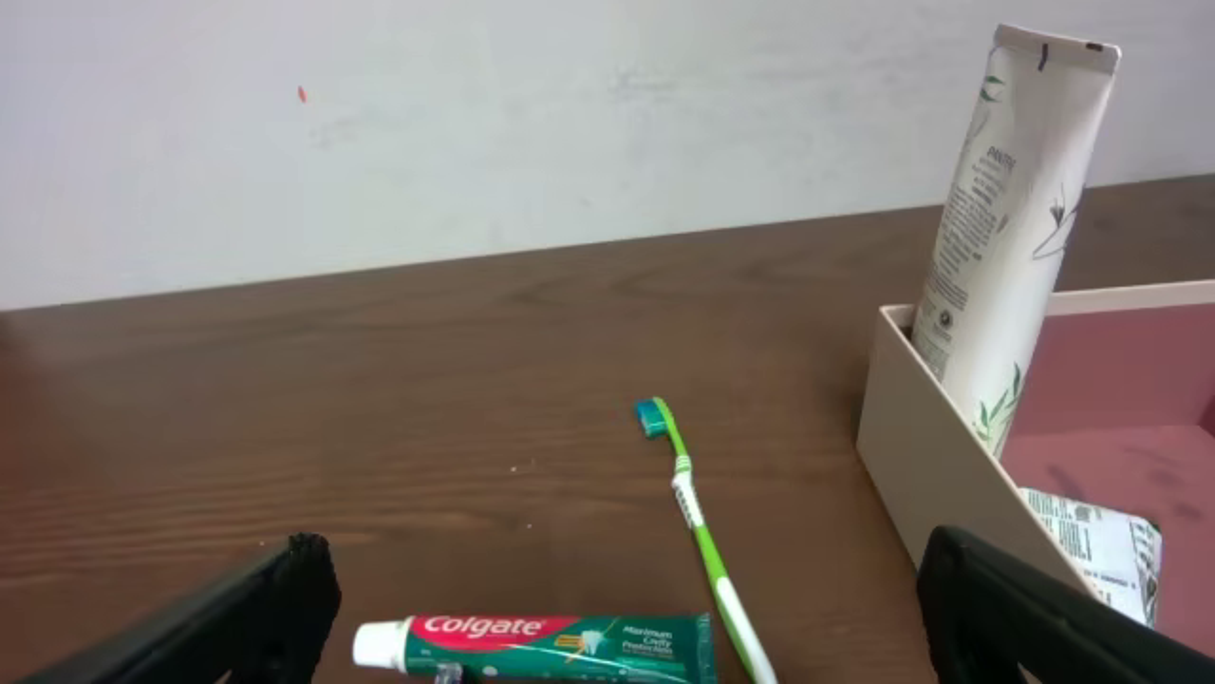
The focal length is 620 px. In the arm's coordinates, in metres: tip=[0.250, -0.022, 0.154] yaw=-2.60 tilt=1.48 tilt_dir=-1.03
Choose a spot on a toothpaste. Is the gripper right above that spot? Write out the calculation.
Toothpaste: at (600, 648)
Going straight down, the gripper lands: below the picture
Offset right in the picture ≈ -0.013 m
Offset up in the picture ≈ 0.080 m
Picture right, in the arm's axes = (cos(yaw), sin(yaw)) = (cos(-2.60), sin(-2.60)) = (-0.857, -0.516)
Picture up, in the arm's axes = (-sin(yaw), cos(yaw)) = (0.516, -0.857)
Move = offset right × picture right + offset up × picture up = -0.013 × (-0.857, -0.516) + 0.080 × (0.516, -0.857) = (0.052, -0.062) m
New position = tip + move = (0.250, -0.022) + (0.052, -0.062) = (0.302, -0.084) m
Distance to move = √(0.052² + (-0.062)²) = 0.081 m
Lined up (within 0.02 m)? 0.081 ≥ 0.02, so no
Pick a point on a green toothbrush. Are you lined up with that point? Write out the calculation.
Green toothbrush: at (655, 417)
Going straight down, the gripper lands: below the picture
Offset right in the picture ≈ 0.016 m
Offset up in the picture ≈ 0.233 m
Picture right, in the arm's axes = (cos(yaw), sin(yaw)) = (cos(-2.60), sin(-2.60)) = (-0.857, -0.516)
Picture up, in the arm's axes = (-sin(yaw), cos(yaw)) = (0.516, -0.857)
Move = offset right × picture right + offset up × picture up = 0.016 × (-0.857, -0.516) + 0.233 × (0.516, -0.857) = (0.107, -0.208) m
New position = tip + move = (0.250, -0.022) + (0.107, -0.208) = (0.357, -0.230) m
Distance to move = √(0.107² + (-0.208)²) = 0.234 m
Lined up (within 0.02 m)? 0.234 ≥ 0.02, so no
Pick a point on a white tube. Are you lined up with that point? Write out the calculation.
White tube: at (1045, 94)
Going straight down, the gripper lands: below the picture
Offset right in the picture ≈ 0.150 m
Offset up in the picture ≈ 0.158 m
Picture right, in the arm's axes = (cos(yaw), sin(yaw)) = (cos(-2.60), sin(-2.60)) = (-0.857, -0.516)
Picture up, in the arm's axes = (-sin(yaw), cos(yaw)) = (0.516, -0.857)
Move = offset right × picture right + offset up × picture up = 0.150 × (-0.857, -0.516) + 0.158 × (0.516, -0.857) = (-0.047, -0.213) m
New position = tip + move = (0.250, -0.022) + (-0.047, -0.213) = (0.203, -0.235) m
Distance to move = √((-0.047)² + (-0.213)²) = 0.218 m
Lined up (within 0.02 m)? 0.218 ≥ 0.02, so no
